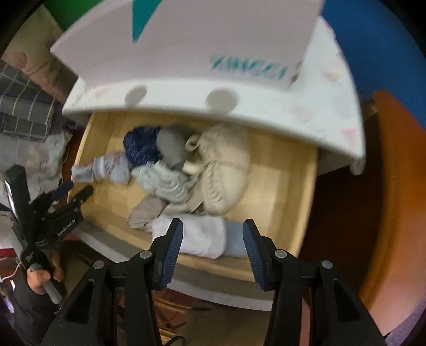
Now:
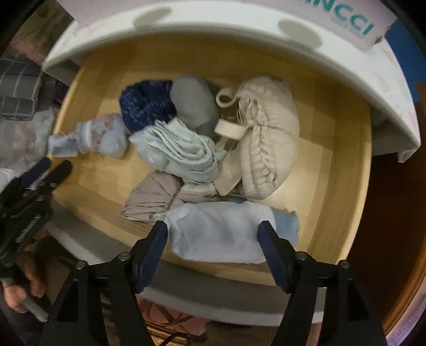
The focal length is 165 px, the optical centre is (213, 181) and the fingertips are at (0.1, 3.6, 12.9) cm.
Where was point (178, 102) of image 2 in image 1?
[161, 148]
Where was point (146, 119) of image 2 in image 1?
[142, 158]
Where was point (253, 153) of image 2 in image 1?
[208, 182]
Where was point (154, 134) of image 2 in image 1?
[145, 171]
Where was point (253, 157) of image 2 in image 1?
[208, 185]
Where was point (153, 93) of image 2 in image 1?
[146, 138]
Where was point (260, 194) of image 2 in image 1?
[215, 210]
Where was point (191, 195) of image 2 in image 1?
[172, 211]
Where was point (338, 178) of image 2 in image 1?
[290, 195]
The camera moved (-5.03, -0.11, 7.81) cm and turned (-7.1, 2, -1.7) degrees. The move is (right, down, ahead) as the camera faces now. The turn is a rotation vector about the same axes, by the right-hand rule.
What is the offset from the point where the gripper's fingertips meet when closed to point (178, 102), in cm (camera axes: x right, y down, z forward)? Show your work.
In image 1: (161, 148)
Lens distortion: noticeable, but triangulation still works here
Without the rotation = (161, 148) rotated by (7.1, -2, 1.7) degrees = (154, 124)
Shift in x = 154 − 178 = -24 px
Pixels from centre = 154 − 213 = -59 px
Depth = (focal length × move right − pixels from centre × move ahead) ÷ shift = (165 × (-5.03) − (-59) × 7.81) ÷ (-24) = (-829.95 − (-460.79)) ÷ (-24) = -369.16 ÷ (-24) = 15.4 cm
Right of the camera ≈ -3.6 cm
Down from the camera ≈ -8.2 cm
From the fingertips = (right, down, depth) − fingertips = (-3.6, -8.2, 15.4) − (0.1, 3.6, 12.9) = (-3.7, -11.8, 2.5) cm
Between the fingers? no
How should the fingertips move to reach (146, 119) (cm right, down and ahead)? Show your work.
In image 1: (142, 158)
Lens distortion: too large to triangulate
Estimated depth ≈ 17.3 cm
Right of the camera ≈ -7.9 cm
Down from the camera ≈ -7.3 cm
From the fingertips = (right, down, depth) − fingertips = (-7.9, -7.3, 17.3) − (0.1, 3.6, 12.9) = (-8.0, -10.9, 4.4) cm
Between the fingers? no
